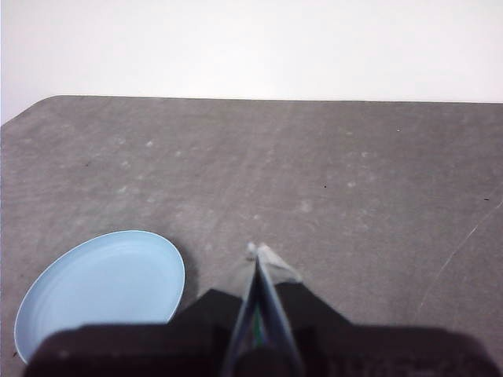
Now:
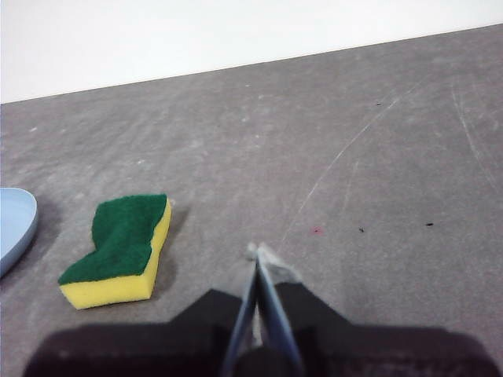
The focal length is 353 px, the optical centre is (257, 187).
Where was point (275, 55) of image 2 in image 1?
[377, 95]
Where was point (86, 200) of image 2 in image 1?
[215, 255]
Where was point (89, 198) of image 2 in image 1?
[217, 252]
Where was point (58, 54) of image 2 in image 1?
[169, 63]
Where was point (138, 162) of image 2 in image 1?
[255, 218]
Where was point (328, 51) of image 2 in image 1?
[433, 100]
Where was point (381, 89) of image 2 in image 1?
[490, 178]
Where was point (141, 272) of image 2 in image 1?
out of view
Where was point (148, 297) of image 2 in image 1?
out of view
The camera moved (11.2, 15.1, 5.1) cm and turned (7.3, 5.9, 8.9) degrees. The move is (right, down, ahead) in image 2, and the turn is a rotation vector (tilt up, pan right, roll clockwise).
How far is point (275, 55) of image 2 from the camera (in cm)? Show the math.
In image 1: (377, 95)
Lens distortion: small
Corrected for the turn = (377, 95) rotated by (-7.3, -5.9, -8.9) degrees = (324, 130)
Disparity in y = 130 − 55 = 75 px
Pixels from centre = 130 − 187 = -57 px
Depth = (focal length × move down − pixels from centre × move ahead) / disparity = (353 × 15.1 − (-57) × 5.1) / 75 = (5330.3 − (-290.7)) / 75 = 5621 / 75 = 74.9 cm
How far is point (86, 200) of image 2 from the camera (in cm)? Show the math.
In image 1: (215, 255)
Lens distortion: small
Corrected for the turn = (215, 255) rotated by (-7.3, -5.9, -8.9) degrees = (191, 313)
Disparity in y = 313 − 200 = 113 px
Pixels from centre = 313 − 187 = 126 px
Depth = (focal length × move down − pixels from centre × move ahead) / disparity = (353 × 15.1 − 126 × 5.1) / 113 = (5330.3 − 642.6) / 113 = 4687.7 / 113 = 41.5 cm
